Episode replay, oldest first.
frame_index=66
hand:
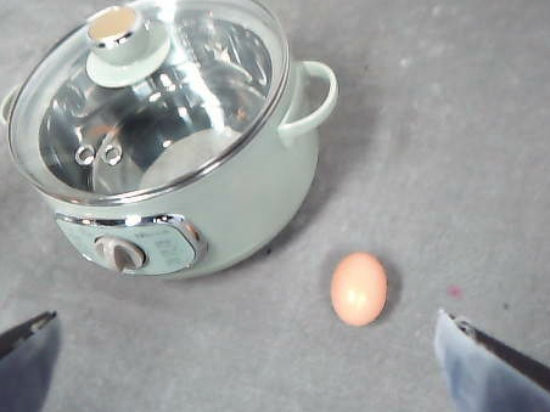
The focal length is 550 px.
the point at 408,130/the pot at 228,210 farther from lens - the point at 408,130
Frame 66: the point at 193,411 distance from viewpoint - 42 centimeters
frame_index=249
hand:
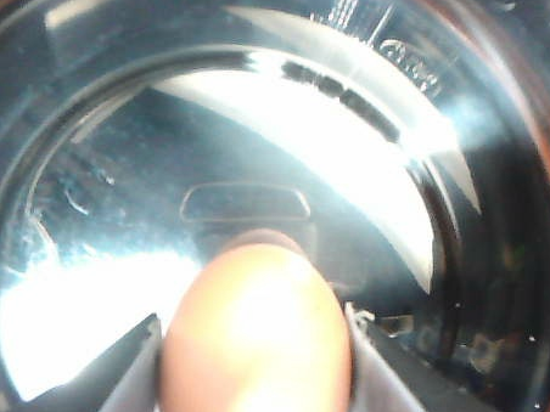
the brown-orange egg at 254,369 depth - 10 centimeters
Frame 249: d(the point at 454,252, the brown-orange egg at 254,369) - 9 centimeters
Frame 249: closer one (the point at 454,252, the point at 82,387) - the point at 82,387
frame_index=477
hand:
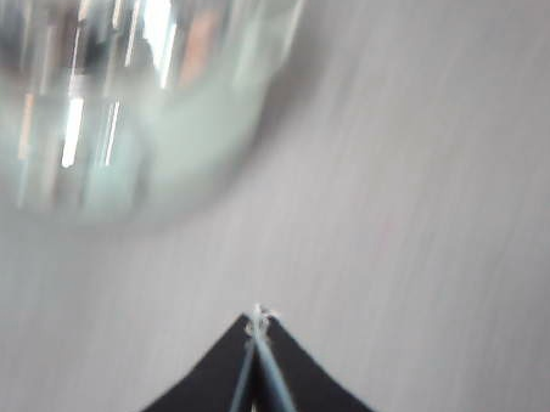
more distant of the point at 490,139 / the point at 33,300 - the point at 490,139
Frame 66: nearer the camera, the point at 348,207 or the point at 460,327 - the point at 460,327
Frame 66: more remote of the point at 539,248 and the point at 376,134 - the point at 376,134
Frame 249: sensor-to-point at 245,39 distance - 15 centimeters
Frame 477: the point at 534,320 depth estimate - 42 centimeters
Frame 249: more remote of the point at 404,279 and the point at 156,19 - the point at 404,279
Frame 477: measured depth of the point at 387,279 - 44 centimeters
